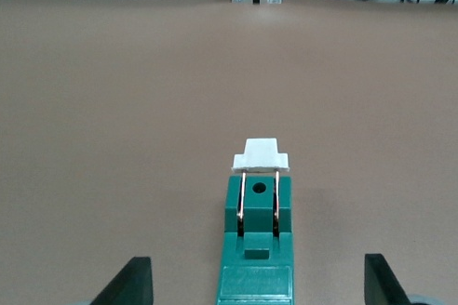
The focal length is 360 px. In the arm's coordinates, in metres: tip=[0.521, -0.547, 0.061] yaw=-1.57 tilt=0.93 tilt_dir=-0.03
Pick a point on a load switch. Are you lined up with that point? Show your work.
Load switch: pixel (257, 267)
Going straight down, the gripper lands at: (262, 299)
Gap right in the picture ≈ -0.003 m
Gap up in the picture ≈ 0.018 m
Picture right, in the arm's axes = (cos(yaw), sin(yaw)) = (cos(-1.57), sin(-1.57)) = (0.001, -1.000)
Picture up, in the arm's axes = (-sin(yaw), cos(yaw)) = (1.000, 0.001)
Move = gap right * picture right + gap up * picture up = -0.003 * (0.001, -1.000) + 0.018 * (1.000, 0.001) = (0.018, 0.003) m
Goal = tip + move = (0.521, -0.547) + (0.018, 0.003) = (0.539, -0.544) m
Length of the move = sqrt(0.018^2 + 0.003^2) = 0.018 m
Lined up (within 0.02 m)? 0.018 < 0.02, so yes
